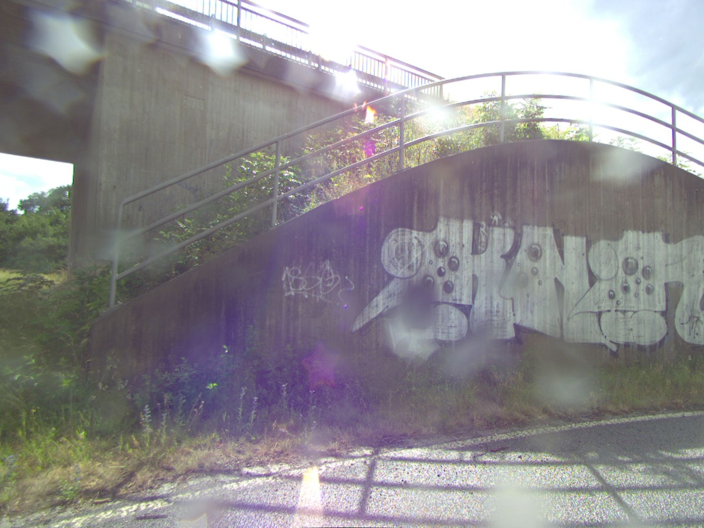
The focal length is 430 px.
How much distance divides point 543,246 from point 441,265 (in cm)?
191

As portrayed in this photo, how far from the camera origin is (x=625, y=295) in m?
7.53

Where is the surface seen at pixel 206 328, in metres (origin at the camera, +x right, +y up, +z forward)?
(-1.75, -0.75, 5.20)

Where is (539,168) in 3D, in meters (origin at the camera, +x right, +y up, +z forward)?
(3.16, 1.55, 7.31)

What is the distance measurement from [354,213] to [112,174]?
5.51 metres

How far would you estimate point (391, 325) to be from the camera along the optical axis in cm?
631

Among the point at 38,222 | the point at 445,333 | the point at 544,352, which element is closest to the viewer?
the point at 445,333

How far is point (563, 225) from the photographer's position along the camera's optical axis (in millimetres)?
7353

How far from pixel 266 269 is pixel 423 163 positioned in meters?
2.82

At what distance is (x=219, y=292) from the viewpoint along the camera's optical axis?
5392 mm

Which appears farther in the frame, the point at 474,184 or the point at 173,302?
the point at 474,184

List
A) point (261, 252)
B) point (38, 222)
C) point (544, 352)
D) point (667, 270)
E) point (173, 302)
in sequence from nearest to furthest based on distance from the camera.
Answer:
point (173, 302), point (261, 252), point (544, 352), point (667, 270), point (38, 222)

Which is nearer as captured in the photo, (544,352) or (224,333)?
(224,333)

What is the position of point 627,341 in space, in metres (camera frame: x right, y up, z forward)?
(4.75, -1.28, 7.45)

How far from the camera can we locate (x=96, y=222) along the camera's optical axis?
8510 mm

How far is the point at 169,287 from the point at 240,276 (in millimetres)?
840

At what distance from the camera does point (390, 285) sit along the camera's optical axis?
6.34 meters

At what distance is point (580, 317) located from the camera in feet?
24.0

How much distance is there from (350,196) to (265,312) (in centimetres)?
195

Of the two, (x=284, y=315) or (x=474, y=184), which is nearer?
(x=284, y=315)

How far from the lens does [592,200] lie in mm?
7597

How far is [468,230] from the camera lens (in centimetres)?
682

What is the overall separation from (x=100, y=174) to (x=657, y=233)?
10495 mm
